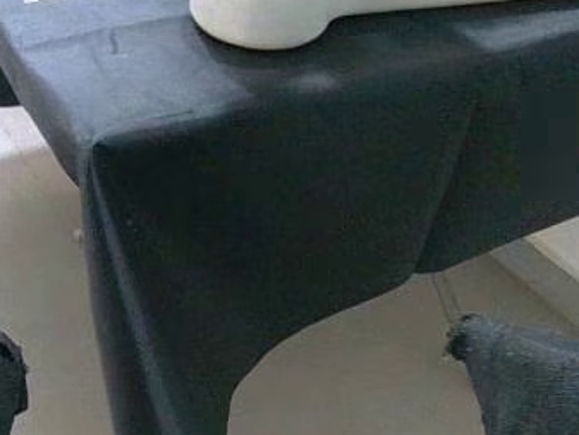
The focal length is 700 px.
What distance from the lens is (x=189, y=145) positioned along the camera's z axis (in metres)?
0.23

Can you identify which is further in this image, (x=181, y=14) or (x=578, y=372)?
(x=181, y=14)

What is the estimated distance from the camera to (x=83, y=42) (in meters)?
0.26

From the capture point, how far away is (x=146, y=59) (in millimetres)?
253

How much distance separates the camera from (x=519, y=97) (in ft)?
1.00

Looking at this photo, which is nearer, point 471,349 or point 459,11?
point 471,349

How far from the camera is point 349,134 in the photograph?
267mm

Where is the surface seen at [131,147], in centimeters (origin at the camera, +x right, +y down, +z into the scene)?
(-5.0, -2.2, 21.9)

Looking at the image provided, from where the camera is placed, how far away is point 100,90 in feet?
0.77

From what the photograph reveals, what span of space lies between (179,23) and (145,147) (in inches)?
2.94

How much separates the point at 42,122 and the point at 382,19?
0.14 metres

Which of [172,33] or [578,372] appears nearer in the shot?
[578,372]

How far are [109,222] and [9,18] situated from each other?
0.355 feet

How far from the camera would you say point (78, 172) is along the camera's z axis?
0.22 m

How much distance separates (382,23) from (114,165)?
0.13m

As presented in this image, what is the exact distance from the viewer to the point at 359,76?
26.1 cm

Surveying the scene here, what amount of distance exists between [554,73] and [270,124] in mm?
132

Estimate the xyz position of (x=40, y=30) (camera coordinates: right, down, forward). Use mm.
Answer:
(-96, -72, 265)

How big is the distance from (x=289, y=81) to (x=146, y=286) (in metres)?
0.09

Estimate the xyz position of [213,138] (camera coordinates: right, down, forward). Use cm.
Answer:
(-2.6, -2.6, 23.5)

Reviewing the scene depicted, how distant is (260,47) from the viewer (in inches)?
10.32
